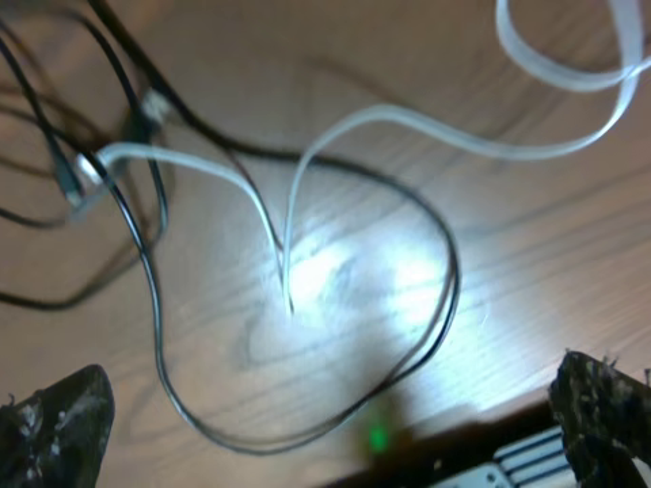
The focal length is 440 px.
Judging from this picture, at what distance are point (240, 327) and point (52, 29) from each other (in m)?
0.21

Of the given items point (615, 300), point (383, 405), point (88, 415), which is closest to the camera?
point (88, 415)

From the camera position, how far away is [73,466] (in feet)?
0.28

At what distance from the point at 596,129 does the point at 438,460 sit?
0.952 feet

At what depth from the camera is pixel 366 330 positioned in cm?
32.1

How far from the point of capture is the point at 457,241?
0.29 meters

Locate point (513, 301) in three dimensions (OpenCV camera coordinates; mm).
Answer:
(132, 41, 311)

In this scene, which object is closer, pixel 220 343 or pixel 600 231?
pixel 600 231

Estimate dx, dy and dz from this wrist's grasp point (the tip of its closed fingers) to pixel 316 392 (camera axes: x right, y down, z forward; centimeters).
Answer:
(-0.6, 8.3, 25.5)

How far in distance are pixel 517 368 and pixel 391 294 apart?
0.407 ft

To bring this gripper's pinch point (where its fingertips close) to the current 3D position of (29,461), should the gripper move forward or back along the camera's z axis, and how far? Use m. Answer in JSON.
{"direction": "back", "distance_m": 0.024}

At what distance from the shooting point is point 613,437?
0.229 feet

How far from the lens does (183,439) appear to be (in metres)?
0.37

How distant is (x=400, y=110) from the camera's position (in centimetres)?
24.9

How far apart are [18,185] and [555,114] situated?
32.3 centimetres

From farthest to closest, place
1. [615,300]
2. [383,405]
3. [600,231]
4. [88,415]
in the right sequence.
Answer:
[383,405] → [615,300] → [600,231] → [88,415]

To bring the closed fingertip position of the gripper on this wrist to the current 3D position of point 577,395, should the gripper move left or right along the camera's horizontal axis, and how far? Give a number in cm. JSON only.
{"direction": "right", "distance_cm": 4.7}

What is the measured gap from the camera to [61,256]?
0.29 meters

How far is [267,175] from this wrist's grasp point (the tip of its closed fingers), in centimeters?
18.9

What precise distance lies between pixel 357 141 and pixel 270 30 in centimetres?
7.6

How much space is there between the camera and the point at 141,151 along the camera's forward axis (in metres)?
0.26

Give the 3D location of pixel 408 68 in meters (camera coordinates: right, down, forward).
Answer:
(0.045, -0.095, 0.238)

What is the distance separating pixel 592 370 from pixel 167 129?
0.785 feet

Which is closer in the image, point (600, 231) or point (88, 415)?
point (88, 415)

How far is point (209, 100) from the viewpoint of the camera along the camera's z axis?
0.24 m

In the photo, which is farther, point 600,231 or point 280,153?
point 600,231

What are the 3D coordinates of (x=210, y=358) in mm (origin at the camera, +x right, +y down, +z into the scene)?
(-87, 87, 332)
